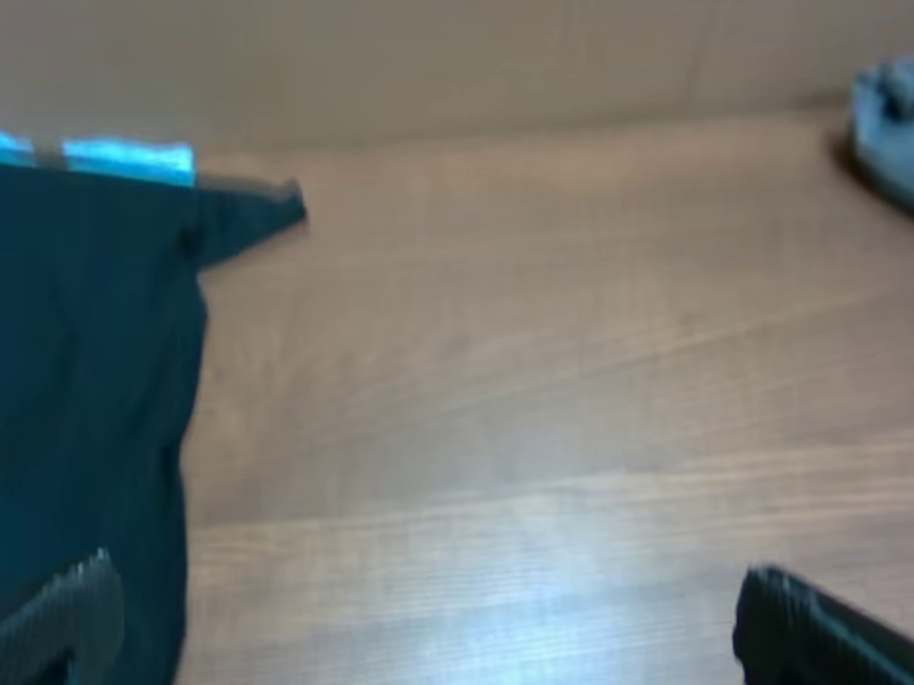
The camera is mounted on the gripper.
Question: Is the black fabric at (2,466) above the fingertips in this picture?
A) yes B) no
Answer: A) yes

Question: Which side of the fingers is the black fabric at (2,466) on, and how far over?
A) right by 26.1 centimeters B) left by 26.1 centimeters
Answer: B) left by 26.1 centimeters

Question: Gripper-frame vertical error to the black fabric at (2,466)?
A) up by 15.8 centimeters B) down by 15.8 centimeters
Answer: B) down by 15.8 centimeters

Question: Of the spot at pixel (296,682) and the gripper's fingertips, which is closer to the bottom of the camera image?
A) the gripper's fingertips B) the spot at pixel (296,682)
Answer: B) the spot at pixel (296,682)

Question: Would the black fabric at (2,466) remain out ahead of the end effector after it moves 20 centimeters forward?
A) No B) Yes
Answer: B) Yes

